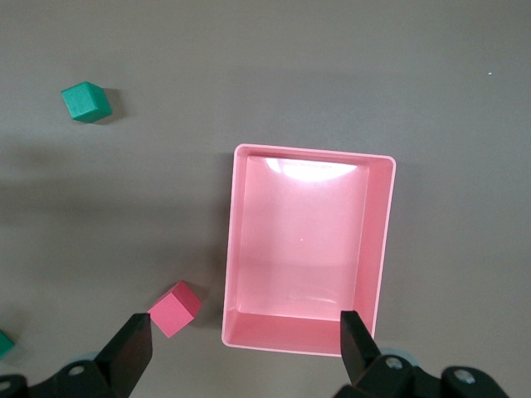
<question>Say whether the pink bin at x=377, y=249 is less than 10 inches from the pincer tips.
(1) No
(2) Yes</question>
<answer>(1) No</answer>
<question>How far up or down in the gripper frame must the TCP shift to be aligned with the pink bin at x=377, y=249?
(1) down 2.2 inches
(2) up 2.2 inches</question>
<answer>(1) down 2.2 inches</answer>
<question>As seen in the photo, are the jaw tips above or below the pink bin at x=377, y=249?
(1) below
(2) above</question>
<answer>(1) below</answer>
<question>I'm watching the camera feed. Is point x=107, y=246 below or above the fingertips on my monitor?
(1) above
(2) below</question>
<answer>(1) above</answer>
